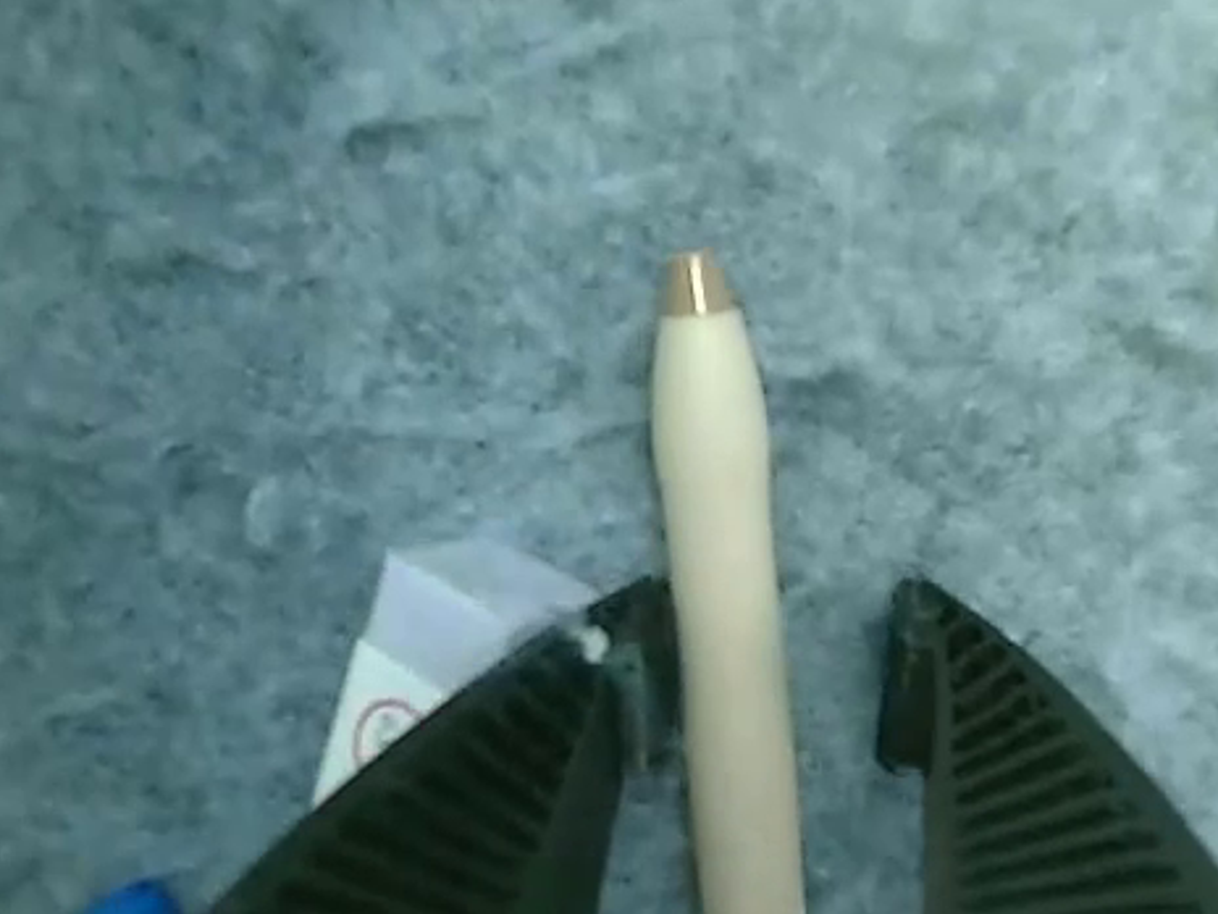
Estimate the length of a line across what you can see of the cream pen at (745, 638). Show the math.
Physical span ~ 1.0 cm
Opposite edges: (679, 644), (784, 635)
Span in the image = sqrt((784 - 679)**2 + (644 - 635)**2) = 105 px
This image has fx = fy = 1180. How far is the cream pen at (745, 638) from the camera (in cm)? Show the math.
Distance from the camera = focal length * physical span / span in the image = 1180 * 1.0 / 105 = 11.2 cm
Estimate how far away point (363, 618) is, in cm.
12.1
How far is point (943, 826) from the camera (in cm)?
9.1
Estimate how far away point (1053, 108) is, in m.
0.108
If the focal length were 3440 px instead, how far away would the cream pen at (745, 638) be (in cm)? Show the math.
Distance from the camera = focal length * physical span / span in the image = 3440 * 1.0 / 105 = 32.8 cm
